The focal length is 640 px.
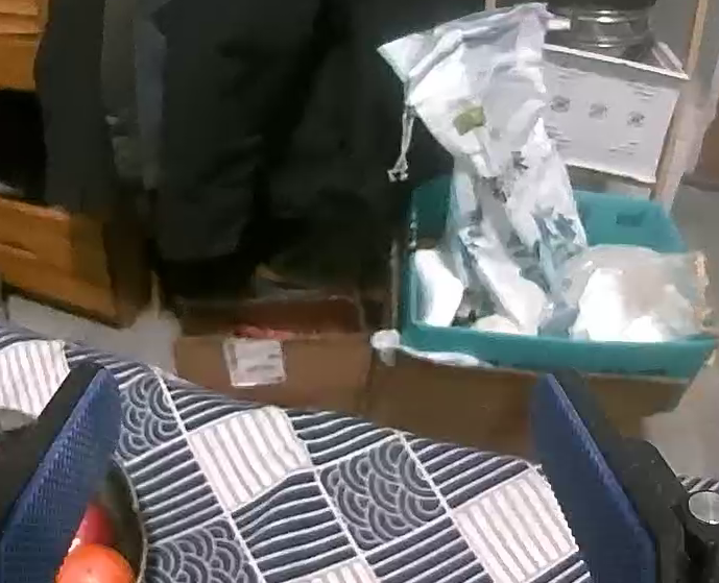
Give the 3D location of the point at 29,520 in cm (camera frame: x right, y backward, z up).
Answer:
(-4.4, -7.5, -3.2)

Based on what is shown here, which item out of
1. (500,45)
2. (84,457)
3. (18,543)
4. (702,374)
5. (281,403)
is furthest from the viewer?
(702,374)

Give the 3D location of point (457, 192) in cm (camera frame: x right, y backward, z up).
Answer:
(10.3, -66.2, 10.2)

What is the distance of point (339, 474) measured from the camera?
0.462 metres

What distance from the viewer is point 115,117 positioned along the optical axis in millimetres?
693

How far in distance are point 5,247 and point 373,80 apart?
2.373ft

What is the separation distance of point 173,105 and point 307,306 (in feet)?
1.308

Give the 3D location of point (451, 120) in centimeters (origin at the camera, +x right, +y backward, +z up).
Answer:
(9.1, -61.0, 16.5)

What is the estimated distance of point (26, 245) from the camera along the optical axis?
974 mm

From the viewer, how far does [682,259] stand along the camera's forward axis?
605 mm

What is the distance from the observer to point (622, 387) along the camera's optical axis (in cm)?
67.0

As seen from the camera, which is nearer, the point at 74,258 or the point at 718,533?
the point at 718,533

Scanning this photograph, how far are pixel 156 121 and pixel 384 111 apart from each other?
253 millimetres

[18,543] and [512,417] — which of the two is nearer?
[18,543]

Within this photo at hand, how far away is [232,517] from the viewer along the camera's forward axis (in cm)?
42.8

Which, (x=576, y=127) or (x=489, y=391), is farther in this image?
(x=576, y=127)

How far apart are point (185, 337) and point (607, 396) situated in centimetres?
55.3

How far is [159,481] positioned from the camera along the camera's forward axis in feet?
1.483

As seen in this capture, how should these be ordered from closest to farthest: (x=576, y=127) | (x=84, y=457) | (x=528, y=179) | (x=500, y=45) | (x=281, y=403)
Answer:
(x=84, y=457) → (x=500, y=45) → (x=528, y=179) → (x=576, y=127) → (x=281, y=403)

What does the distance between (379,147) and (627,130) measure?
14.23 inches

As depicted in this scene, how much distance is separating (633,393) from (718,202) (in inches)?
48.39

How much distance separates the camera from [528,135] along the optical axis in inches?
28.70

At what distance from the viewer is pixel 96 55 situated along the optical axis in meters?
0.655
